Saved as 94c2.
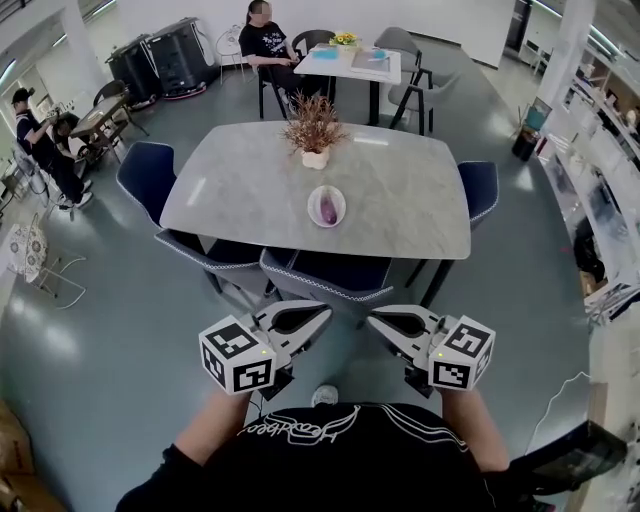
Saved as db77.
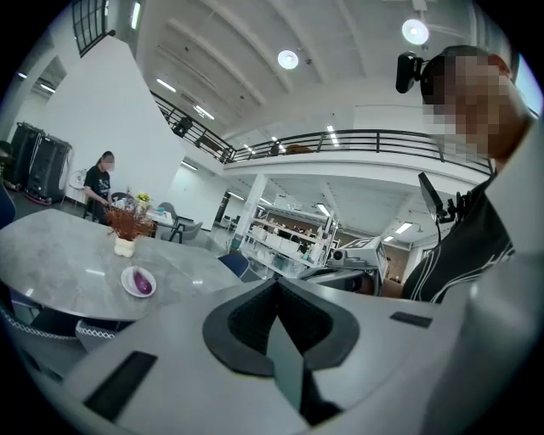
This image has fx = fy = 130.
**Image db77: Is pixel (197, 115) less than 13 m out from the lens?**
yes

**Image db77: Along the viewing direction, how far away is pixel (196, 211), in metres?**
roughly 5.49 m

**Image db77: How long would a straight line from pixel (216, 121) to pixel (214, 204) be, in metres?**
roughly 5.03 m

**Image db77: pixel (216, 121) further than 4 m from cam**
yes

